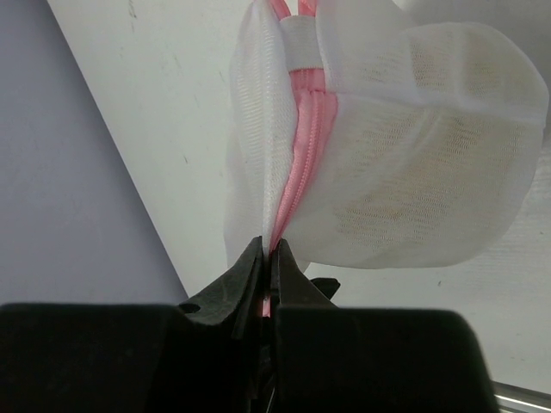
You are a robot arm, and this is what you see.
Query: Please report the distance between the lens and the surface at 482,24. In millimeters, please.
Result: 221 mm
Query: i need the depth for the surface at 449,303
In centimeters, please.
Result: 32.5 cm
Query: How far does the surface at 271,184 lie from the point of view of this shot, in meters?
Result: 0.123 m
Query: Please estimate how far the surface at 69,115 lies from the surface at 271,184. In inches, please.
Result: 27.0 in
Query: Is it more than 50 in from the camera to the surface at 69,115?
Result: No
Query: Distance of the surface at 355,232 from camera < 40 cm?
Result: Yes
